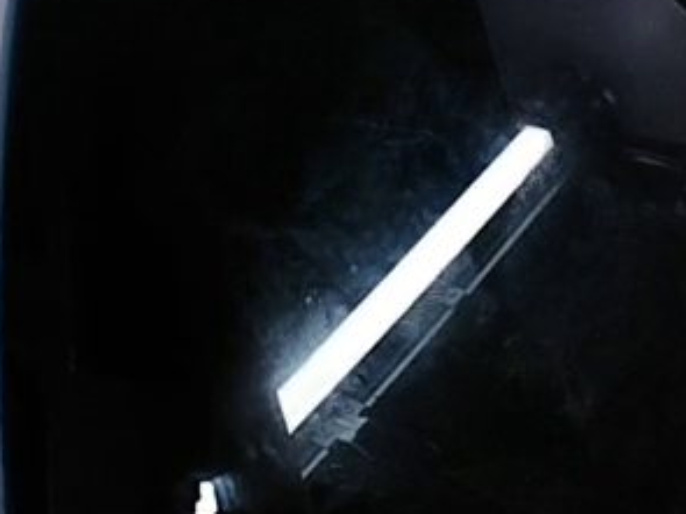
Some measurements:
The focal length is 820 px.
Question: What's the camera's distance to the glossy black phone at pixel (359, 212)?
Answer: It's roughly 2.7 in from the lens.

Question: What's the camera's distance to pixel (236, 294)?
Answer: It's roughly 2.7 in from the lens.

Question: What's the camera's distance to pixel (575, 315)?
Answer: It's roughly 2.9 in from the lens.

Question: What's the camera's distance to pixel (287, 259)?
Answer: It's roughly 2.7 in from the lens.

